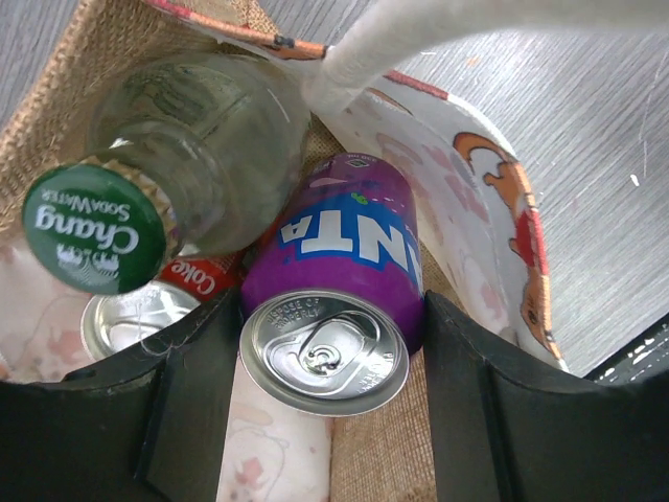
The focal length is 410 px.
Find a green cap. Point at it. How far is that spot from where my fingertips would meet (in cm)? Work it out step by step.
Where the fingertips would meet: pixel (328, 299), depth ~ 14.9 cm
Green cap: pixel (94, 229), depth ~ 7.5 cm
Ahead = object depth - fingertip depth = 7.5 - 14.9 = -7.4 cm
Right of the fingertips ~ -4.2 cm
Down from the fingertips ~ -2.1 cm
Total distance = sqrt(ahead**2 + right**2 + down**2) = sqrt((-7.4)**2 + (-4.2)**2 + (-2.1)**2) = 8.8 cm
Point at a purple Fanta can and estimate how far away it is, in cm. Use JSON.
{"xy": [332, 288], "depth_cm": 11.9}
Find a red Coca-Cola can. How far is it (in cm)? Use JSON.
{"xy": [203, 277], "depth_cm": 14.9}
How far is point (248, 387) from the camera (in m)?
0.220
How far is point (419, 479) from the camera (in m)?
0.175
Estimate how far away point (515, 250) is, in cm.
11.6
